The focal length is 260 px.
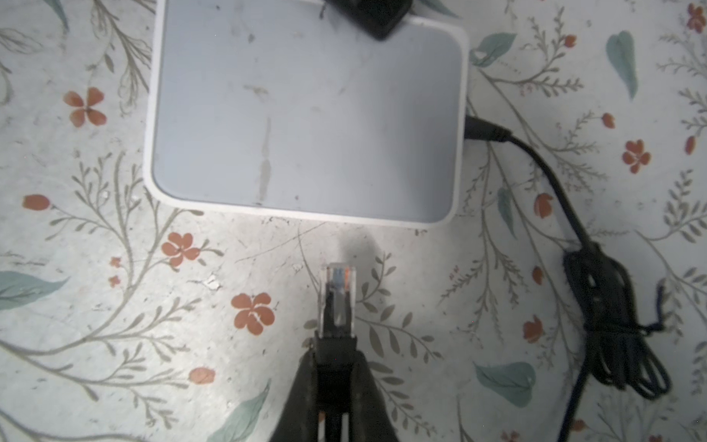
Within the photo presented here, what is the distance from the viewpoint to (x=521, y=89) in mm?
128

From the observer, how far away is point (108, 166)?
0.088 metres

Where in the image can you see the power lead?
[538,161]

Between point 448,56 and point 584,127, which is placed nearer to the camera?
point 448,56

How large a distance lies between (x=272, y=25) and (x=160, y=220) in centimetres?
8.2

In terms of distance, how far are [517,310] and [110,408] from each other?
0.568 ft

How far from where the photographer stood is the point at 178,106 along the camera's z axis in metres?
0.090

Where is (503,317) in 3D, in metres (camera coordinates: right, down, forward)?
(0.069, 0.042, 0.127)

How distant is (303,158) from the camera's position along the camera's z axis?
0.326 ft

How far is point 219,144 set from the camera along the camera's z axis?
3.65 inches

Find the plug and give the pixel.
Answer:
[336, 293]

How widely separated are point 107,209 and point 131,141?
25 millimetres

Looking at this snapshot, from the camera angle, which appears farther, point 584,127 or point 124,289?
point 584,127

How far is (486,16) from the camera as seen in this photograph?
12.3 cm

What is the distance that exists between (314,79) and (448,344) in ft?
0.395

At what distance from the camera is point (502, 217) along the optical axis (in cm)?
12.6

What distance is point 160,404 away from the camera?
0.093m

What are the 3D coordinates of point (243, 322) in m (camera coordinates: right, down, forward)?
(-0.044, 0.038, 0.100)
